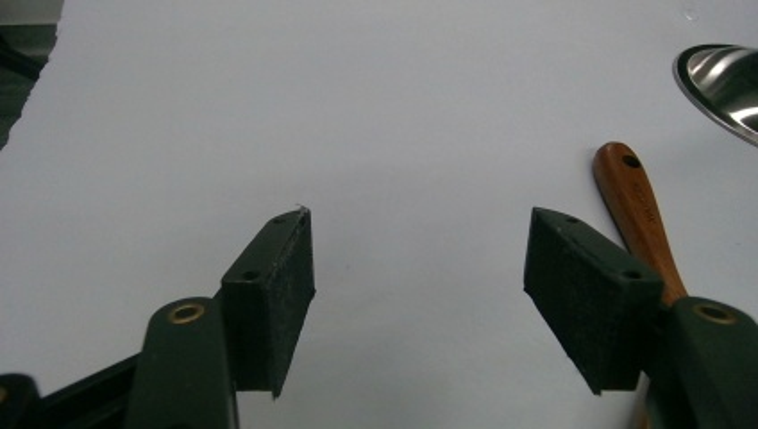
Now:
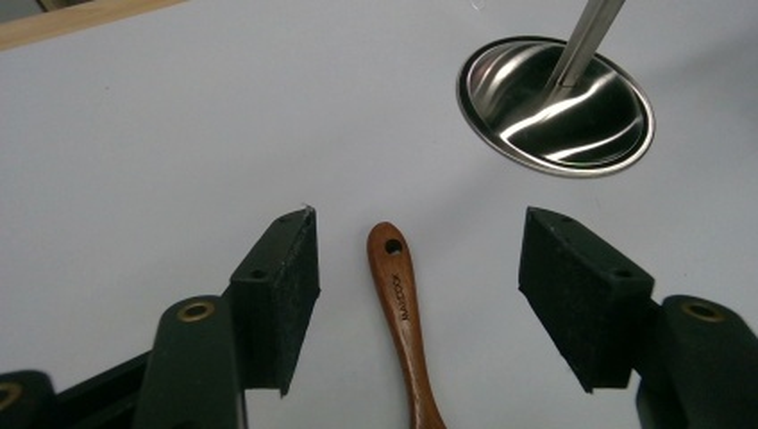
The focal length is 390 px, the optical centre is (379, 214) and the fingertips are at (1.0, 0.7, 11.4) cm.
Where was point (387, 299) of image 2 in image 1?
[626, 201]
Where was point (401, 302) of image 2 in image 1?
[645, 206]
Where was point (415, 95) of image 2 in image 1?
[631, 66]
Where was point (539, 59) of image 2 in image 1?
out of view
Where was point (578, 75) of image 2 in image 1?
out of view
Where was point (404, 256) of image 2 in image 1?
[641, 171]
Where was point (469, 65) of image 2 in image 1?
[687, 55]
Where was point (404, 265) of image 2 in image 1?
[643, 177]
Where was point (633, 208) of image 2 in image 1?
out of view
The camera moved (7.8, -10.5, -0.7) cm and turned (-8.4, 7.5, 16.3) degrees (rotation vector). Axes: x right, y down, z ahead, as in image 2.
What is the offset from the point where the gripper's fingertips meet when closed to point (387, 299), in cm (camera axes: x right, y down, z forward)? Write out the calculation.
In image 1: (626, 201)
Lens distortion: small
With the camera's turn undone = (626, 201) rotated by (8.4, -7.5, -16.3) degrees = (545, 87)
Parallax in y = 87 - 299 = -212 px
Pixels from centre = 87 - 214 = -127 px
Depth = (focal length × move down - pixels from centre × move ahead) / parallax = (390 × (-10.5) - (-127) × (-0.7)) / (-212) = (-4095 - 88.9) / (-212) = -4183.9 / (-212) = 19.7 cm
Right of the camera = (x - centre x) × depth / focal length = (387 - 379) × 19.7 / 390 = 0.4 cm
Down from the camera = (y - centre y) × depth / focal length = (299 - 214) × 19.7 / 390 = 4.3 cm
From the fingertips = (right, down, depth) - fingertips = (0.4, 4.3, 19.7) - (1.0, 0.7, 11.4) = (-0.6, 3.6, 8.3) cm
Is that point where the fingertips would close? no
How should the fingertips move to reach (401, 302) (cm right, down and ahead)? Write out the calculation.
In image 1: (645, 206)
Lens distortion: small
With the camera's turn undone = (645, 206) rotated by (8.4, -7.5, -16.3) degrees = (562, 87)
Parallax in y = 87 - 302 = -215 px
Pixels from centre = 87 - 214 = -127 px
Depth = (focal length × move down - pixels from centre × move ahead) / parallax = (390 × (-10.5) - (-127) × (-0.7)) / (-215) = (-4095 - 88.9) / (-215) = -4183.9 / (-215) = 19.5 cm
Right of the camera = (x - centre x) × depth / focal length = (401 - 379) × 19.5 / 390 = 1.1 cm
Down from the camera = (y - centre y) × depth / focal length = (302 - 214) × 19.5 / 390 = 4.4 cm
From the fingertips = (right, down, depth) - fingertips = (1.1, 4.4, 19.5) - (1.0, 0.7, 11.4) = (0.1, 3.7, 8.1) cm
Is that point where the fingertips would close? no
